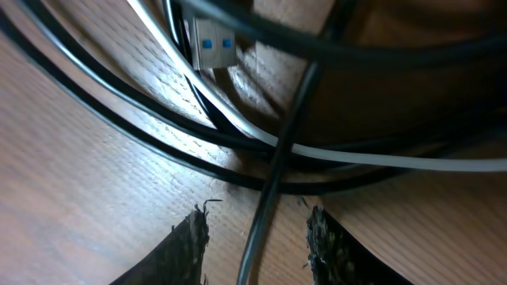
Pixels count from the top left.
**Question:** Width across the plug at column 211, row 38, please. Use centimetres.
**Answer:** Approximately 1.4 cm

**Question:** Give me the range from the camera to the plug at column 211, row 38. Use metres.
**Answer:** Approximately 0.078 m

